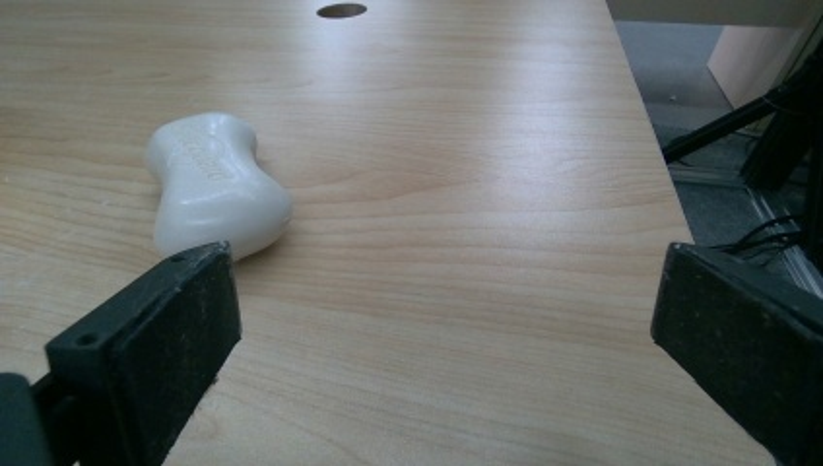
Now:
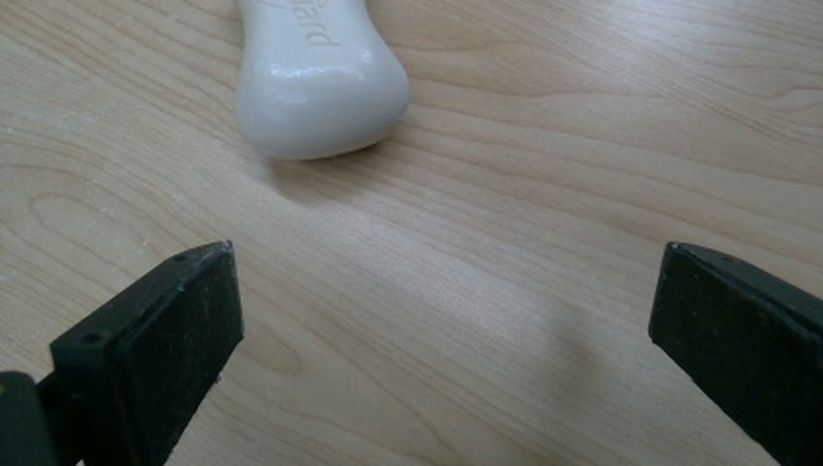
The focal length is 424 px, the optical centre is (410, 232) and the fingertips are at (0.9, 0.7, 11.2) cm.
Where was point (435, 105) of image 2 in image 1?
[318, 217]
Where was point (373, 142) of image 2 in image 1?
[268, 244]
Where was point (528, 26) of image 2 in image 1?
[381, 160]
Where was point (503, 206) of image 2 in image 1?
[379, 269]
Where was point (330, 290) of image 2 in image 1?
[240, 360]
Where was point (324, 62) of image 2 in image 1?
[222, 189]
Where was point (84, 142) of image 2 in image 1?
[15, 300]
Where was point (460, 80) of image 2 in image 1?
[335, 199]
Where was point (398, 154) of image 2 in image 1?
[292, 253]
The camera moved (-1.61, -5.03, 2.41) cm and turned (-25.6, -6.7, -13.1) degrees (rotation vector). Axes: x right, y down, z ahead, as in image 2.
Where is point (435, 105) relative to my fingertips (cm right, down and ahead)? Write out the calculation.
Same point in image 1: (318, 217)
Lens distortion: small
Without the rotation = (318, 217) rotated by (25.6, 6.7, 13.1) degrees = (390, -4)
Parallax in y = -4 − 105 = -109 px
Pixels from centre = -4 − 232 = -236 px
Depth = (focal length × move down − pixels from centre × move ahead) / parallax = (424 × (-5.03) − (-236) × 2.41) / (-109) = (-2132.72 − (-568.76)) / (-109) = -1563.96 / (-109) = 14.3 cm
Right of the camera = (x − centre x) × depth / focal length = (435 − 410) × 14.3 / 424 = 0.8 cm
Down from the camera = (y − centre y) × depth / focal length = (105 − 232) × 14.3 / 424 = -4.3 cm
Offset = (right, down, depth) − fingertips = (0.8, -4.3, 14.3) − (0.9, 0.7, 11.2) = (-0.1, -5.0, 3.1) cm
Between the fingers? no
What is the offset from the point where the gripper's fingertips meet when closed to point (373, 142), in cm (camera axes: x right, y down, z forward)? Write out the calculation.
Same point in image 1: (268, 244)
Lens distortion: small
Without the rotation = (268, 244) rotated by (25.6, 6.7, 13.1) degrees = (333, 17)
Parallax in y = 17 − 142 = -125 px
Pixels from centre = 17 − 232 = -215 px
Depth = (focal length × move down − pixels from centre × move ahead) / parallax = (424 × (-5.03) − (-215) × 2.41) / (-125) = (-2132.72 − (-518.15)) / (-125) = -1614.57 / (-125) = 12.9 cm
Right of the camera = (x − centre x) × depth / focal length = (373 − 410) × 12.9 / 424 = -1.1 cm
Down from the camera = (y − centre y) × depth / focal length = (142 − 232) × 12.9 / 424 = -2.7 cm
Offset = (right, down, depth) − fingertips = (-1.1, -2.7, 12.9) − (0.9, 0.7, 11.2) = (-2.0, -3.4, 1.7) cm
Between the fingers? no
